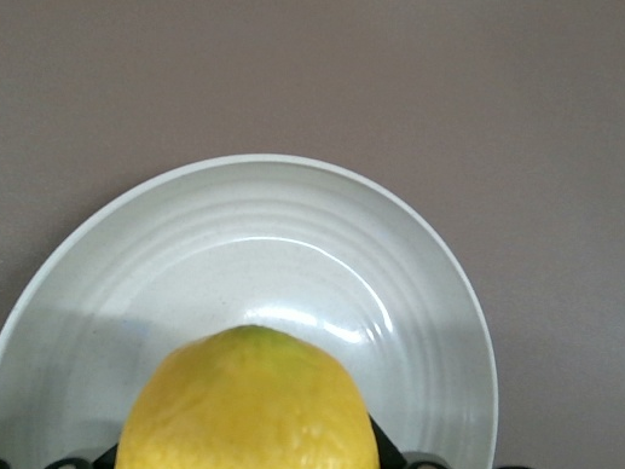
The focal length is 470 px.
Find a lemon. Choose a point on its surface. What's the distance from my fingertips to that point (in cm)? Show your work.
Where the fingertips would meet: at (265, 433), depth ≈ 16.4 cm
Lemon: at (247, 441), depth ≈ 9.2 cm
Forward = object depth - fingertip depth = 9.2 - 16.4 = -7.2 cm
Right of the fingertips ≈ 0.1 cm
Down from the fingertips ≈ -2.6 cm
Distance = sqrt(forward^2 + right^2 + down^2) = sqrt((-7.2)^2 + 0.1^2 + (-2.6)^2) = 7.7 cm
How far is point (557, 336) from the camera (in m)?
0.25
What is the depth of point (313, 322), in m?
0.19
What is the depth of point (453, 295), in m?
0.20
